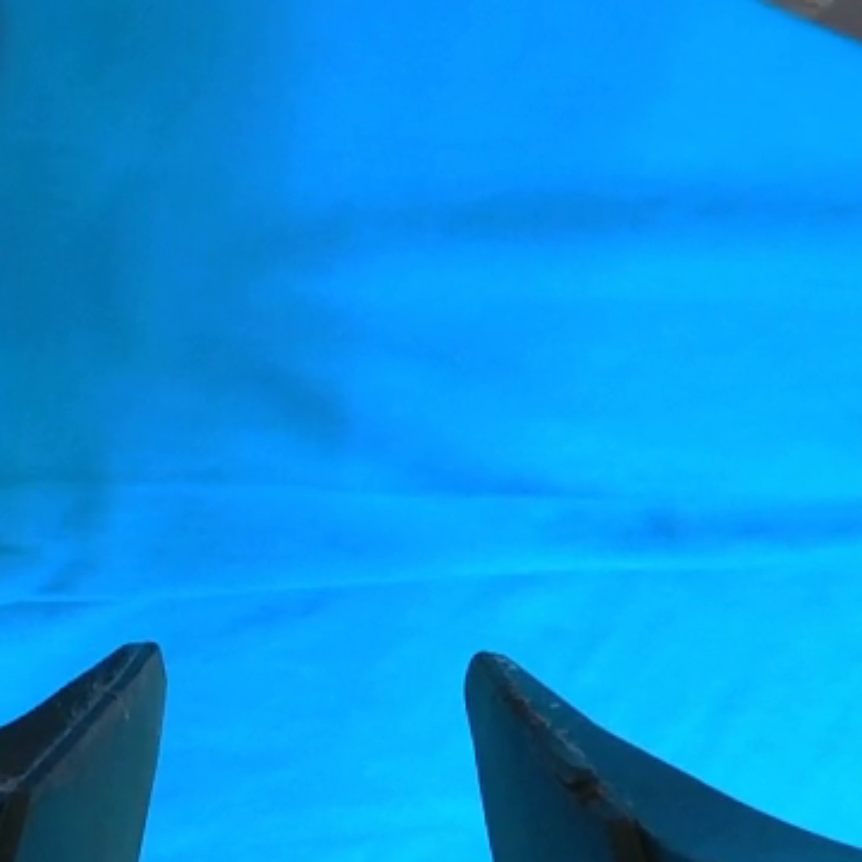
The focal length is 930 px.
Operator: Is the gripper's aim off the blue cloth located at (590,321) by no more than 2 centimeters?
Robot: no
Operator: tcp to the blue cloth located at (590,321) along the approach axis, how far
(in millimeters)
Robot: About 79 millimeters along the axis.
